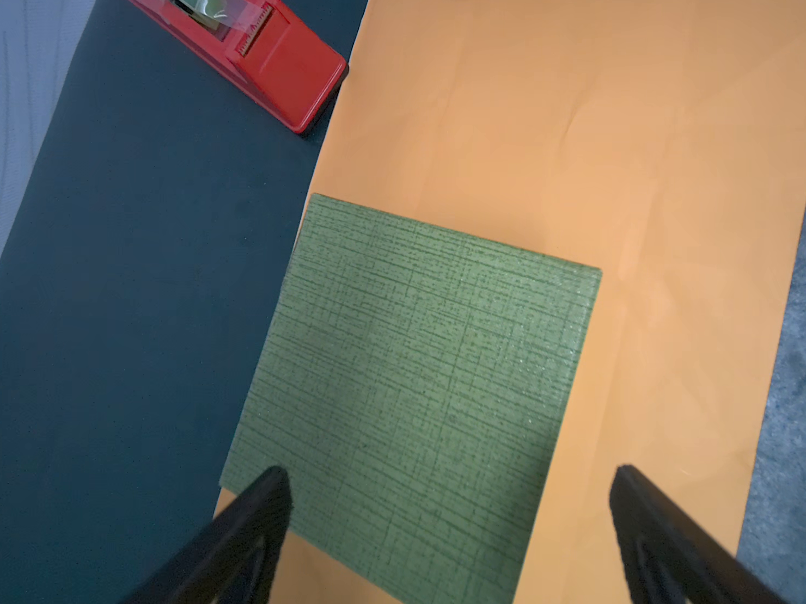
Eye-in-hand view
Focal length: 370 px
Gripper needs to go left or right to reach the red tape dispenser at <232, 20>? Left
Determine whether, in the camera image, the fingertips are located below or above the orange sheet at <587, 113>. Below
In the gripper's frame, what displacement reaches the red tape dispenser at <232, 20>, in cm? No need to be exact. Left by 13 cm, up by 12 cm, forward by 20 cm
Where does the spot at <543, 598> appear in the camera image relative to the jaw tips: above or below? Below
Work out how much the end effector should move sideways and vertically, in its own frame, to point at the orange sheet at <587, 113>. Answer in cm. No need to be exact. Right by 8 cm, up by 8 cm
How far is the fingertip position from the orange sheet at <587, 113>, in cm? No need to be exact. 20 cm
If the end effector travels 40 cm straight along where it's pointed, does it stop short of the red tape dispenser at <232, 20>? Nope
